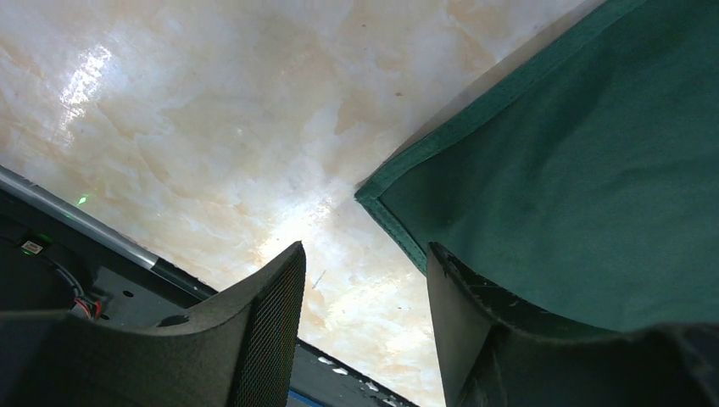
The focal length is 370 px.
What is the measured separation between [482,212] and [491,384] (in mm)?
94

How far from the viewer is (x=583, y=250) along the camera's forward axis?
0.164 meters

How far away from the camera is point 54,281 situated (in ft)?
0.621

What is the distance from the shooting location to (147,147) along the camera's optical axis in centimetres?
15.3

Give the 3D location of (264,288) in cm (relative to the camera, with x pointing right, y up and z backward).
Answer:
(-2.6, -2.2, -9.5)

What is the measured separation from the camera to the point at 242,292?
0.093m

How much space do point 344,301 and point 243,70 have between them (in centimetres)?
13.6

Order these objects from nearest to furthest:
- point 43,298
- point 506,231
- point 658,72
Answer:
1. point 658,72
2. point 506,231
3. point 43,298

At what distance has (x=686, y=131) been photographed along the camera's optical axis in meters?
0.123

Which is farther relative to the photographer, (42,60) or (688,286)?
(688,286)

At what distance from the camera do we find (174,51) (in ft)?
0.408

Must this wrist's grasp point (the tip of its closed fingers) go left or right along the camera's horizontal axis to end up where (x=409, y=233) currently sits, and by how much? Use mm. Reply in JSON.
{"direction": "right", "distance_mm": 20}

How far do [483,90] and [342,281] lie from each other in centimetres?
12.2

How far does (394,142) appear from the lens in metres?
0.139

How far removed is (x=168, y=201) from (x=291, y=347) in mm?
99

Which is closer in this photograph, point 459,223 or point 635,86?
point 635,86

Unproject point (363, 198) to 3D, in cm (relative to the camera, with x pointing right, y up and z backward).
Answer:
(-0.1, 0.2, -15.5)

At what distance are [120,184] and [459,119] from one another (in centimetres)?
15.4

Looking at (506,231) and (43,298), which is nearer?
(506,231)

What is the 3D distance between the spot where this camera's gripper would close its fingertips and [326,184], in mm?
33

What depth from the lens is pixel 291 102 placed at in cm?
13.2

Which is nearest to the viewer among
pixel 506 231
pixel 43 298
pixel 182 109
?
pixel 182 109

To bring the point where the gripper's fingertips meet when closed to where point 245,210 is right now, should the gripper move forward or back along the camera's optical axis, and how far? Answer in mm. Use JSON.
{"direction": "forward", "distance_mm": 22}

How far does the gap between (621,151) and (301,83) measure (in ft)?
0.384

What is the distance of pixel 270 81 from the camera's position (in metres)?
0.128

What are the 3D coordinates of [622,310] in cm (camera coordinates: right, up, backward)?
(13.4, -5.6, -18.8)

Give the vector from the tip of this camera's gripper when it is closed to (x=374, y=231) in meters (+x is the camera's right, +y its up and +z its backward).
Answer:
(0.004, 0.006, -0.022)
